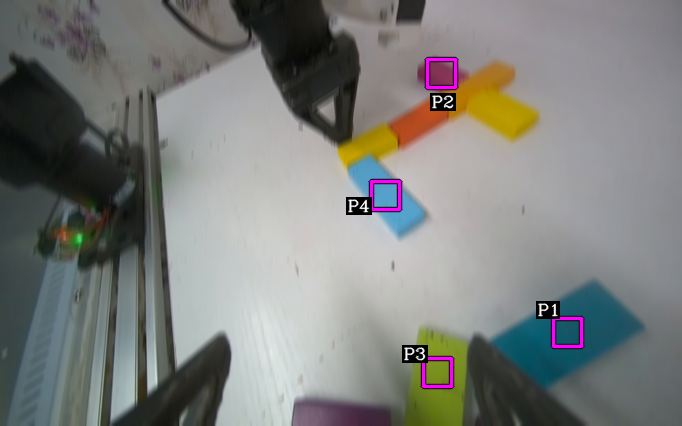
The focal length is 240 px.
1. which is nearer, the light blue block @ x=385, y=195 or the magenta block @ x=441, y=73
The light blue block.
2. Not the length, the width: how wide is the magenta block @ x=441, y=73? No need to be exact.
Best guess: 35 millimeters.
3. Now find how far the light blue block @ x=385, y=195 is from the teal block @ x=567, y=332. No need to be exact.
Just about 145 millimeters.
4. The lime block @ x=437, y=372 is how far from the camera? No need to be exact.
I'd estimate 141 millimeters.
